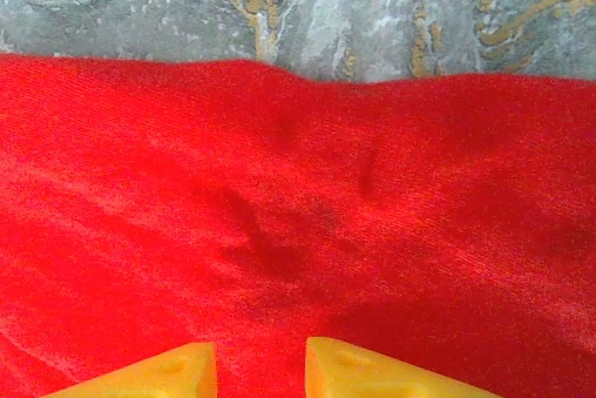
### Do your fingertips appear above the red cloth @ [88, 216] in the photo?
no

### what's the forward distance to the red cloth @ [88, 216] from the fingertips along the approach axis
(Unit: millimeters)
31 millimeters

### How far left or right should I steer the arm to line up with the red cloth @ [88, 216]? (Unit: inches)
left: 1.7 inches

